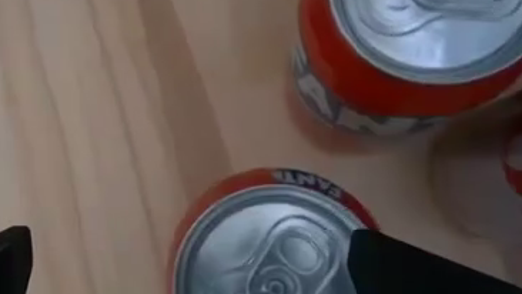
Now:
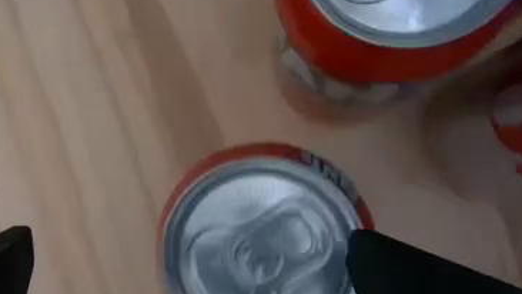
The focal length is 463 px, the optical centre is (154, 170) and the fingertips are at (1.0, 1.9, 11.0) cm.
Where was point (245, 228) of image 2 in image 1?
[259, 257]
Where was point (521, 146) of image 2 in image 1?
out of view
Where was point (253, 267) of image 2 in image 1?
out of view
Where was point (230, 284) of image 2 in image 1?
out of view
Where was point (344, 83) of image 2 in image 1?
[361, 113]
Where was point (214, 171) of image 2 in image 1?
[229, 195]
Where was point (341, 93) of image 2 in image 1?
[354, 123]
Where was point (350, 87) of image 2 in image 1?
[366, 118]
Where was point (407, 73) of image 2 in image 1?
[427, 109]
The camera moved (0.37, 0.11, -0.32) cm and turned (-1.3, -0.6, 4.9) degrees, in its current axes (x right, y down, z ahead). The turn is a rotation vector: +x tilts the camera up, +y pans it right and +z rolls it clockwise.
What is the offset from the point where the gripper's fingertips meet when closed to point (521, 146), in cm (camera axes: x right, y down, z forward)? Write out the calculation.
In image 1: out of view, so can't triangulate
Depth ≈ 14.3 cm
Right of the camera ≈ 11.5 cm
Down from the camera ≈ -0.8 cm
From the fingertips = (right, down, depth) − fingertips = (11.5, -0.8, 14.3) − (1.0, 1.9, 11.0) = (10.5, -2.7, 3.3) cm
Would closing now pinch that exact spot? no
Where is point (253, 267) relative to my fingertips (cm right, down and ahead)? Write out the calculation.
In image 1: out of view, so can't triangulate
Depth ≈ 12.3 cm
Right of the camera = (x − centre x) × depth / focal length = (253 − 154) × 12.3 / 463 = 2.6 cm
Down from the camera = (y − centre y) × depth / focal length = (267 − 170) × 12.3 / 463 = 2.6 cm
From the fingertips = (right, down, depth) − fingertips = (2.6, 2.6, 12.3) − (1.0, 1.9, 11.0) = (1.6, 0.7, 1.3) cm
Would closing now pinch that exact spot? maybe
